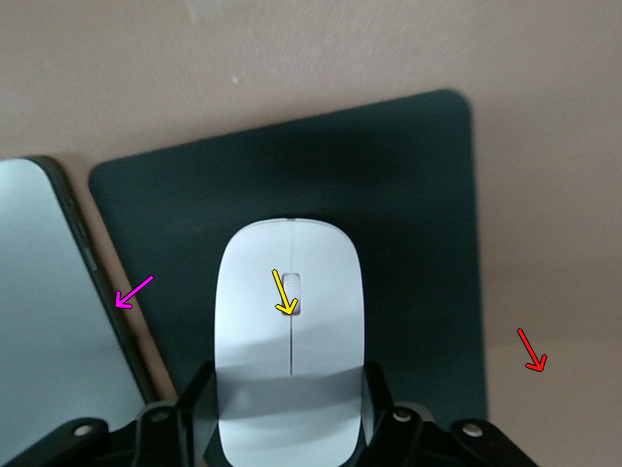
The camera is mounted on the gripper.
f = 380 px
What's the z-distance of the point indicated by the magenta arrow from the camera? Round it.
roughly 18 cm
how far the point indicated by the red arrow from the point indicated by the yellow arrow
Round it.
roughly 14 cm
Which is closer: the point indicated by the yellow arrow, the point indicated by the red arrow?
the point indicated by the yellow arrow
